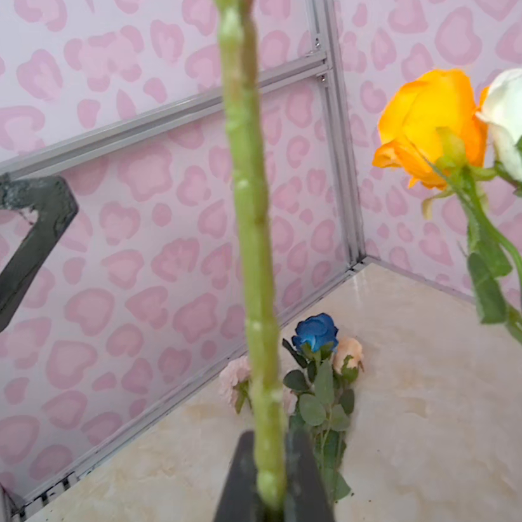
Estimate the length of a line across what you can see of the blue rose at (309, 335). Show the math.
Actual size ≈ 6.6 cm
Endpoints: (292, 343), (335, 326)
Size in the image = √((335 − 292)² + (343 − 326)²) = 46 px
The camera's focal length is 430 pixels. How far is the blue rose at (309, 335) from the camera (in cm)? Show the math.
Depth = focal length × actual size / size in the image = 430 × 6.6 / 46 = 61.7 cm
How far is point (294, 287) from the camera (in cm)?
88.7
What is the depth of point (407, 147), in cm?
24.5
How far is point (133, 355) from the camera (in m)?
0.704
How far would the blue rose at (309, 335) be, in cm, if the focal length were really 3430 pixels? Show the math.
Depth = focal length × actual size / size in the image = 3430 × 6.6 / 46 = 492.1 cm
